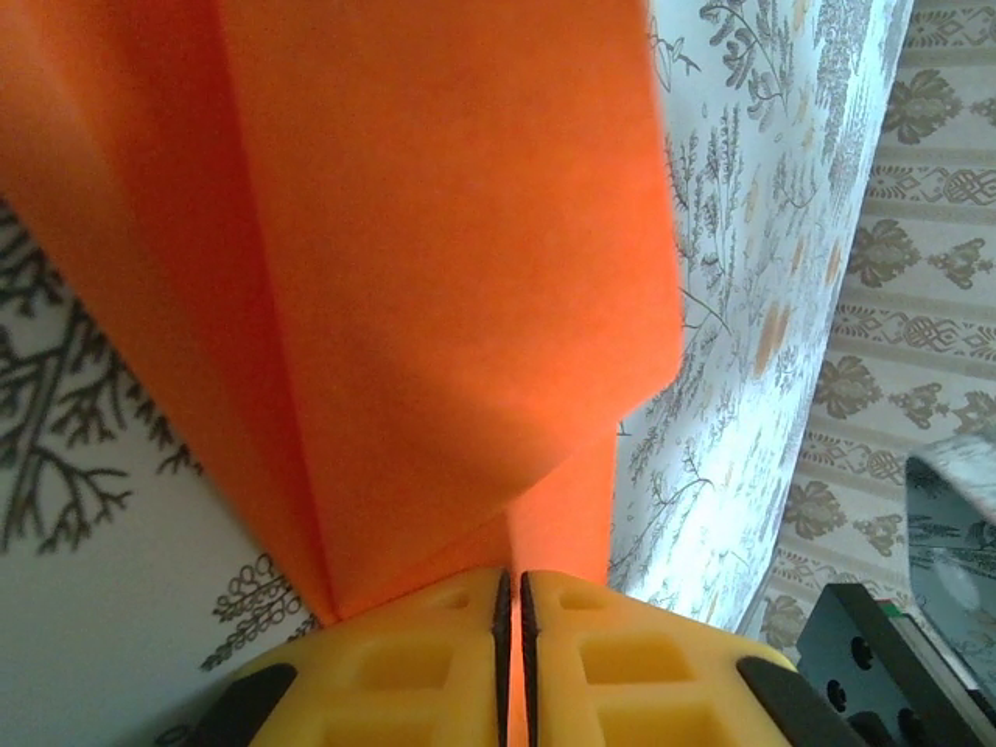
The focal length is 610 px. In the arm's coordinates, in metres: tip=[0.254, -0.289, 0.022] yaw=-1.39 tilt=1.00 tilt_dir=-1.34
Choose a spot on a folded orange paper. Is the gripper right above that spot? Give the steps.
Folded orange paper: at (436, 234)
Going straight down, the gripper lands at: (464, 573)
Error right in the picture: about -0.009 m
Error up in the picture: about 0.058 m
Picture right, in the arm's axes = (cos(yaw), sin(yaw)) = (cos(-1.39), sin(-1.39)) = (0.180, -0.984)
Picture up, in the arm's axes = (-sin(yaw), cos(yaw)) = (0.984, 0.180)
Move = error right * picture right + error up * picture up = -0.009 * (0.180, -0.984) + 0.058 * (0.984, 0.180) = (0.055, 0.019) m
New position = tip + move = (0.254, -0.289) + (0.055, 0.019) = (0.309, -0.270) m
Distance to move = sqrt(0.055^2 + 0.019^2) = 0.058 m
Lined up (within 0.02 m)? 0.058 >= 0.02, so no
